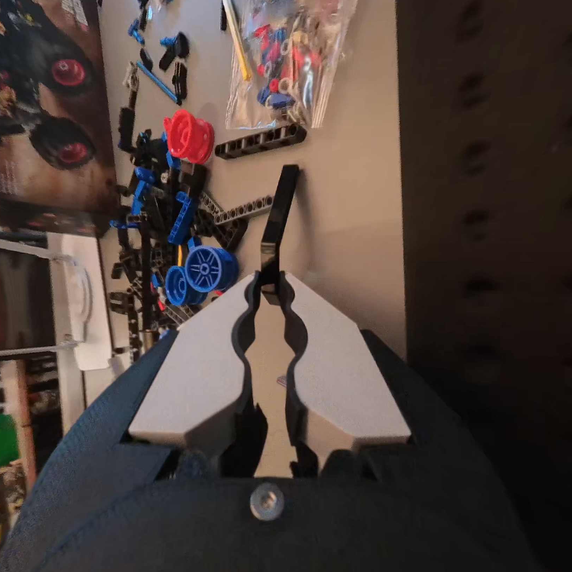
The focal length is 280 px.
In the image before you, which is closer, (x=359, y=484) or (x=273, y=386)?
(x=359, y=484)

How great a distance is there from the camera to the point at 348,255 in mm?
146

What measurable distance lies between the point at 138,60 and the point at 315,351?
0.341m

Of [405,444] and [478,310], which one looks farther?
[478,310]

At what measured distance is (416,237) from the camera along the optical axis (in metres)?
0.112

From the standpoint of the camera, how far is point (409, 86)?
0.380 feet

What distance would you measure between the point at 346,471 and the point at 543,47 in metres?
0.124

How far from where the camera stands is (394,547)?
4.2 cm

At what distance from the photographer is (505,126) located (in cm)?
9.4

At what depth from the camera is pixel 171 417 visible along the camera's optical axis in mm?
63

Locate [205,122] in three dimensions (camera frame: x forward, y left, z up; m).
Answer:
(0.210, 0.059, 0.117)

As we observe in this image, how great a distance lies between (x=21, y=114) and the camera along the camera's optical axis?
263mm

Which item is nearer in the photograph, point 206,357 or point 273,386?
point 206,357

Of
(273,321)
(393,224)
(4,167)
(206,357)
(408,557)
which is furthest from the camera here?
(4,167)

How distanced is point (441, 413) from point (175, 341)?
0.251 ft

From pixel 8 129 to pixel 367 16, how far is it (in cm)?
31.2

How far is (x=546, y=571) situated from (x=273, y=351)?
0.135 meters

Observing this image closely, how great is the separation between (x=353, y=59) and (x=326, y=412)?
160 millimetres

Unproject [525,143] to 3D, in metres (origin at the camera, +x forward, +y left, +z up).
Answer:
(0.090, -0.070, 0.041)

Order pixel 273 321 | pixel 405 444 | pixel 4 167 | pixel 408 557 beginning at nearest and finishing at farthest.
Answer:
pixel 408 557
pixel 405 444
pixel 273 321
pixel 4 167

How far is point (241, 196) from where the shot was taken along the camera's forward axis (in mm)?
195

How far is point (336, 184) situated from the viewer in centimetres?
15.1

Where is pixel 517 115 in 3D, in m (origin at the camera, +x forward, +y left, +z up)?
(0.092, -0.068, 0.050)
